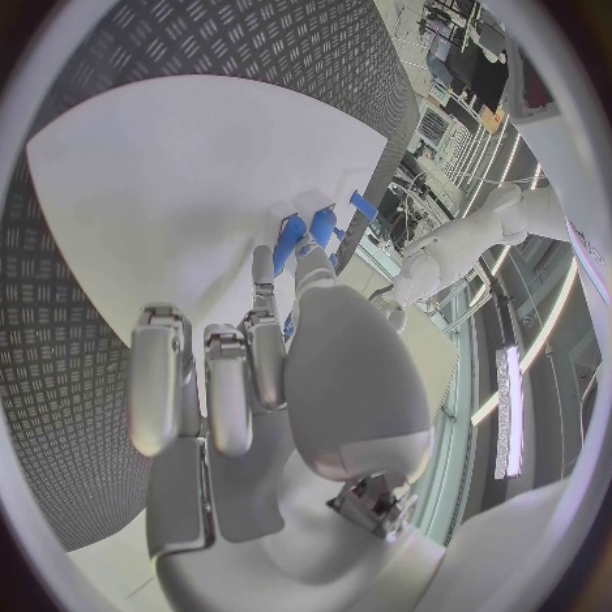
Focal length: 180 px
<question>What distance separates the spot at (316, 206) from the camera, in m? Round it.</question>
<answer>Its depth is about 0.14 m.</answer>
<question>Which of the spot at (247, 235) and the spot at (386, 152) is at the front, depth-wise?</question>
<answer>The spot at (247, 235), it seems.</answer>
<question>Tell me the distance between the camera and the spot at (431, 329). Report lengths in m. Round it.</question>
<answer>The depth is 1.08 m.</answer>
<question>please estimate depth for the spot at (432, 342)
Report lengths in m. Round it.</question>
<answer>Roughly 1.06 m.</answer>
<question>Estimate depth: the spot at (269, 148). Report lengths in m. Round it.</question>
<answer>Looks like 0.08 m.</answer>
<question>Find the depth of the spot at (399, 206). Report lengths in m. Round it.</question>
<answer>About 1.36 m from the camera.</answer>
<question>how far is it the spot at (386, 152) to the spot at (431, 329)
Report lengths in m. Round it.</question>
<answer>I'd say 1.15 m.</answer>
